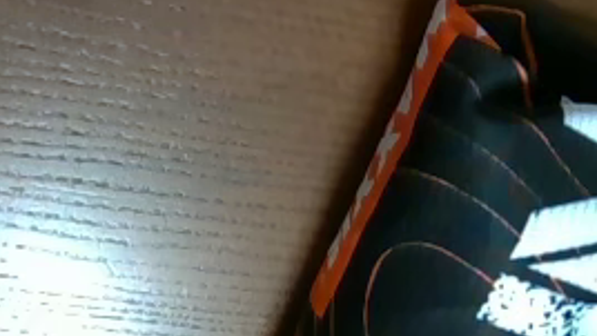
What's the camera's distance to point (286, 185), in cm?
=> 18.1 cm or so.
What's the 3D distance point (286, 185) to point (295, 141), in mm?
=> About 12 mm.
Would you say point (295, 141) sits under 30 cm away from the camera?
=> Yes
